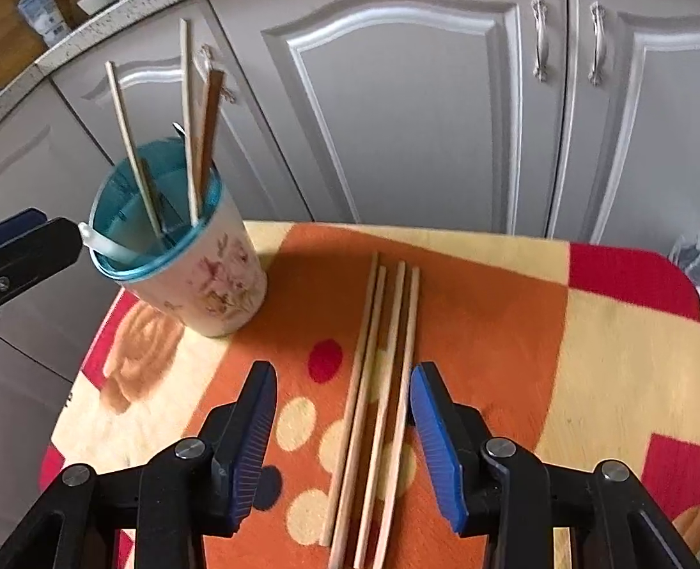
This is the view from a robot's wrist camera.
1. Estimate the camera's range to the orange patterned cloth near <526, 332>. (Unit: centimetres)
26.6 centimetres
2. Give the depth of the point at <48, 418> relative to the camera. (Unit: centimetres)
64.0 centimetres
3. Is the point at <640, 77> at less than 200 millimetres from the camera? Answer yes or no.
no
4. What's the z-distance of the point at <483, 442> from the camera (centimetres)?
8.6 centimetres
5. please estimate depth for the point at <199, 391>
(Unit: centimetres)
30.8 centimetres
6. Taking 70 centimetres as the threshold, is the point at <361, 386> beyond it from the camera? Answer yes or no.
no
